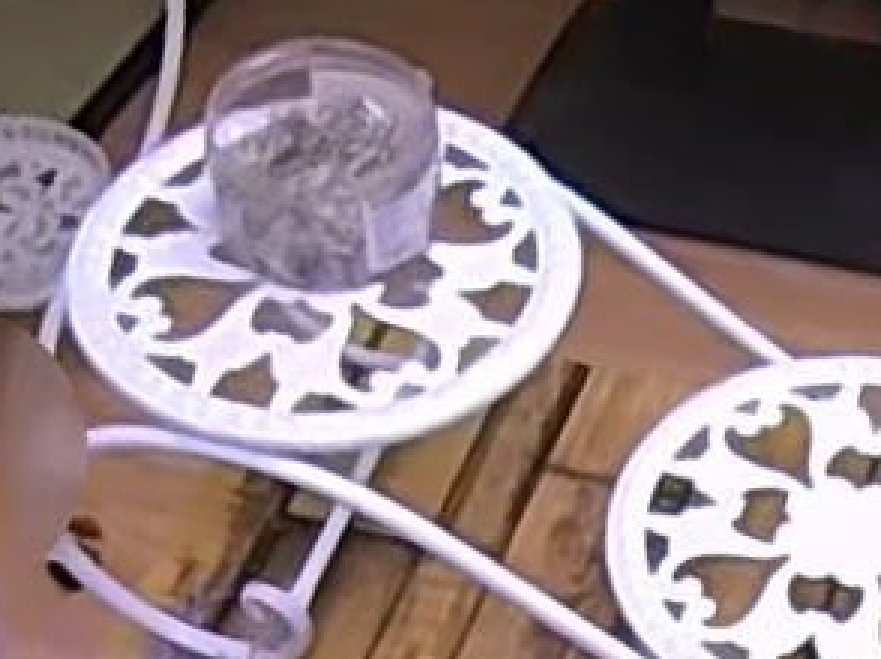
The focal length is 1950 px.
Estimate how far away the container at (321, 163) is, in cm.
84.7
